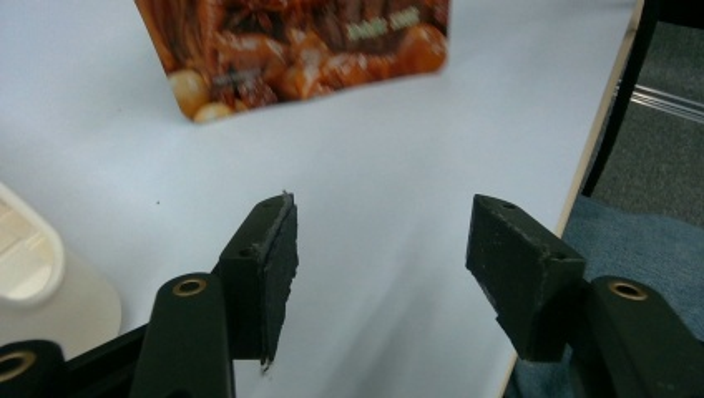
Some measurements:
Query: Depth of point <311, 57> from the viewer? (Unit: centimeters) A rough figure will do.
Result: 21 cm
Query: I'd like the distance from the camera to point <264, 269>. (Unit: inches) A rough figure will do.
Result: 3 in
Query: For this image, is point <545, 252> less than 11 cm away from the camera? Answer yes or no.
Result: yes
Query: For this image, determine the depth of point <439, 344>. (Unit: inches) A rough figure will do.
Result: 6 in
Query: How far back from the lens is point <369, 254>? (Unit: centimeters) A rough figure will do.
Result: 16 cm
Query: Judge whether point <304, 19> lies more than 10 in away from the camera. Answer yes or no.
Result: no
